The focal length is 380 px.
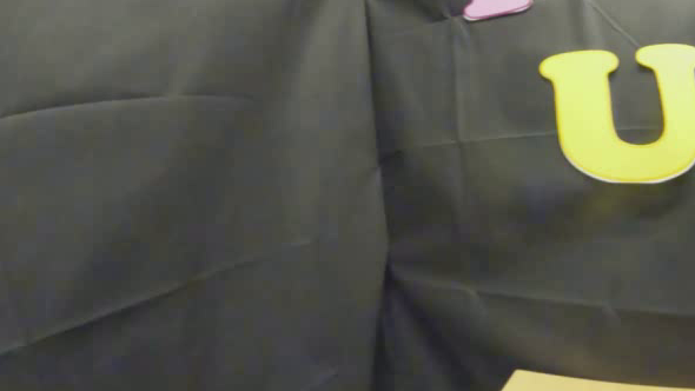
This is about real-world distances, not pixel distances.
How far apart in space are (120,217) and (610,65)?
3.708 ft

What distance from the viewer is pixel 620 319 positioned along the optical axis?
0.600 m

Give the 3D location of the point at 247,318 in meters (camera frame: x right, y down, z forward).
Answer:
(-0.248, 0.316, 0.832)

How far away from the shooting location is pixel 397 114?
1.148m

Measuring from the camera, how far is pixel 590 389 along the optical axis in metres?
0.563

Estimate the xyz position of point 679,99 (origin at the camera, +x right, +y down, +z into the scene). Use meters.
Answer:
(0.671, -0.283, 0.551)

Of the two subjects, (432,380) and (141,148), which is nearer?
(141,148)

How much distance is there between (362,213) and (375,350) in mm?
493

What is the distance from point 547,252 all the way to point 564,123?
1.175 feet

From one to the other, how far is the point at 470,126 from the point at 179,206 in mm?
756

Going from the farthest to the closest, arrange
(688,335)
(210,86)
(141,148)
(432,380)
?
(432,380)
(210,86)
(141,148)
(688,335)

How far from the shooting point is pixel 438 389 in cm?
100.3

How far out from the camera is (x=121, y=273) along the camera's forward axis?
25.88 inches

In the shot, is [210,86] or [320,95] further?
[320,95]

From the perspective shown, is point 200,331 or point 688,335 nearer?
point 688,335

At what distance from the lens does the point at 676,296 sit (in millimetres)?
509

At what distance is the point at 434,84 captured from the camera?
3.495 ft

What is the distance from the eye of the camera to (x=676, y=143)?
1.824ft

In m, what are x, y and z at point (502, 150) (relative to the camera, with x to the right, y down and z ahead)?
(0.383, -0.141, 0.893)

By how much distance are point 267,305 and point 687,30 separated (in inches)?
49.98

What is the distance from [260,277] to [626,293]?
84.0cm

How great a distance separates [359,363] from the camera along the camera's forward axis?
1037mm

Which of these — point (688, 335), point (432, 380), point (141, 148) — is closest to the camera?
point (688, 335)
